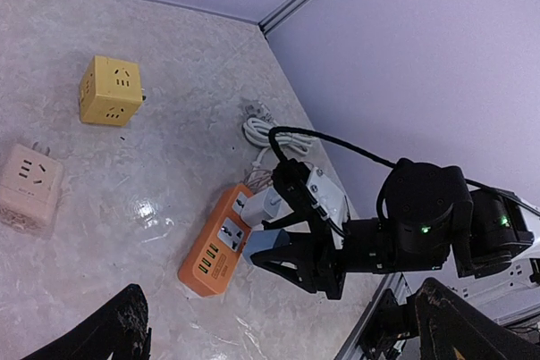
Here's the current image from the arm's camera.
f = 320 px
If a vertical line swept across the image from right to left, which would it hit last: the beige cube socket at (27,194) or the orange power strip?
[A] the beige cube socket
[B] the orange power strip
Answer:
[A] the beige cube socket
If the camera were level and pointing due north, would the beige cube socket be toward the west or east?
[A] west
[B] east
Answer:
[A] west
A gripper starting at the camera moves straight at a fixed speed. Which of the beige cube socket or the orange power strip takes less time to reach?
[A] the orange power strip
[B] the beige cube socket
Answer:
[B] the beige cube socket
